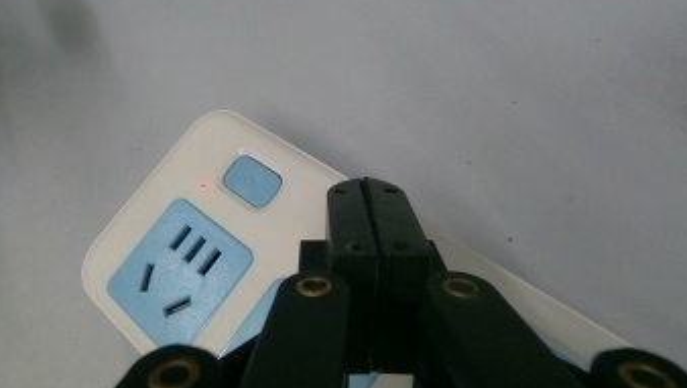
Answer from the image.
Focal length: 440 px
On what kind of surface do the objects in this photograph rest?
A plain grey surface

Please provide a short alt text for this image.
A closed black robotic gripper is positioned above a power strip.

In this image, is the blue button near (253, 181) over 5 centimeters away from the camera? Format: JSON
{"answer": true}

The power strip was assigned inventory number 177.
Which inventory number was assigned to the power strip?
177

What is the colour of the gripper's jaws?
Black

